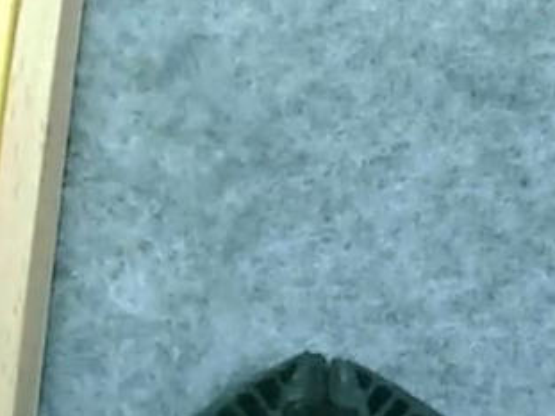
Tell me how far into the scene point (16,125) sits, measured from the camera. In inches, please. It's about 6.4 inches away.
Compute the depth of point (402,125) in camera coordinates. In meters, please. It's 0.155 meters away.
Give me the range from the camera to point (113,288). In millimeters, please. Depth: 159 millimeters.
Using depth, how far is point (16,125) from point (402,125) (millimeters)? They're about 74 millimeters apart.
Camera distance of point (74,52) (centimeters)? Close to 17.1 centimeters.
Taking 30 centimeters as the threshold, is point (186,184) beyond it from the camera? Nope
